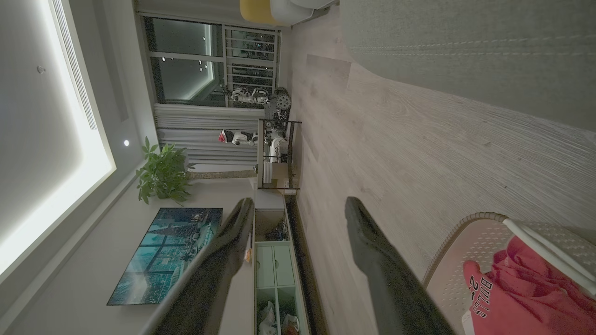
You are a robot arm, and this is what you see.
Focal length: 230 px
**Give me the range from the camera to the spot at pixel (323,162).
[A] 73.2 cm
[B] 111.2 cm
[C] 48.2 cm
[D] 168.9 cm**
[D] 168.9 cm

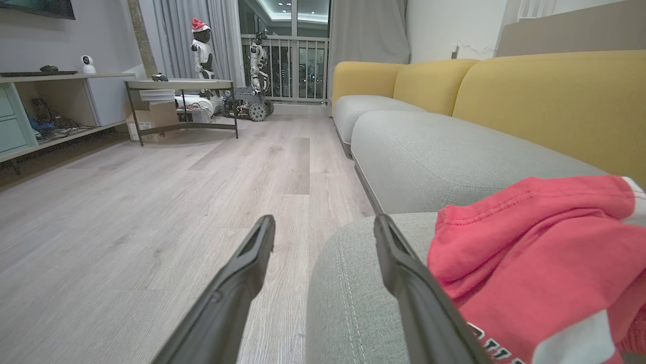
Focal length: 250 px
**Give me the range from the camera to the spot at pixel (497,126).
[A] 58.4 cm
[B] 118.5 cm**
[B] 118.5 cm

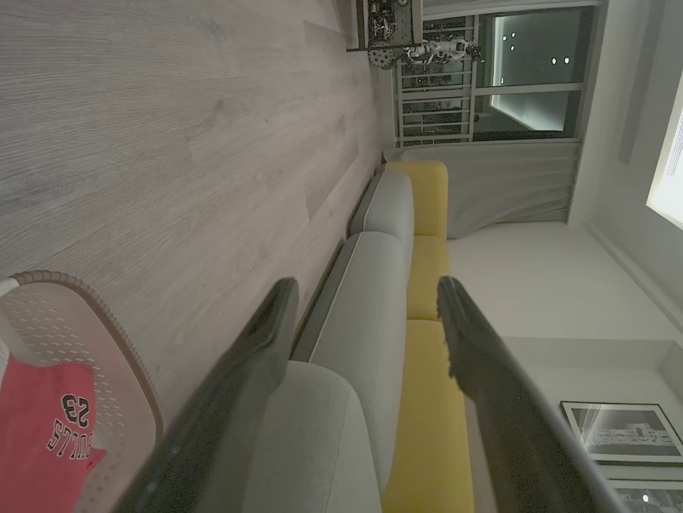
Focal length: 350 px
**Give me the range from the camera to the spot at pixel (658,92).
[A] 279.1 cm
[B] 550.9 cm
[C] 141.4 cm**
[A] 279.1 cm

